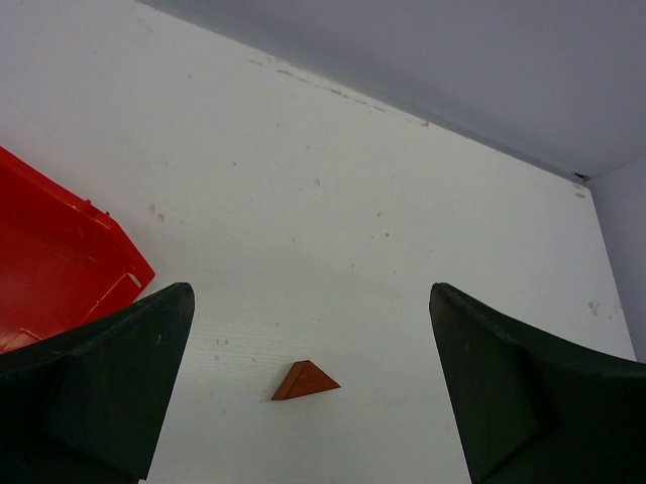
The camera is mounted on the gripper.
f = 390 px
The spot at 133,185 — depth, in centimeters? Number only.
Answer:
36.2
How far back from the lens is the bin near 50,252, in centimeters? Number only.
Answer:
31.0
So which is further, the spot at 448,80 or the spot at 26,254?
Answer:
spot at 448,80
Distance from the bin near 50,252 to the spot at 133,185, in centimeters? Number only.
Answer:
9.0
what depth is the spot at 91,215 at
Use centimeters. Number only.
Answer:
26.3
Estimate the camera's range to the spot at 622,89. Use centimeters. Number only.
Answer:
62.4
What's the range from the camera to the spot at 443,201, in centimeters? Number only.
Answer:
57.5
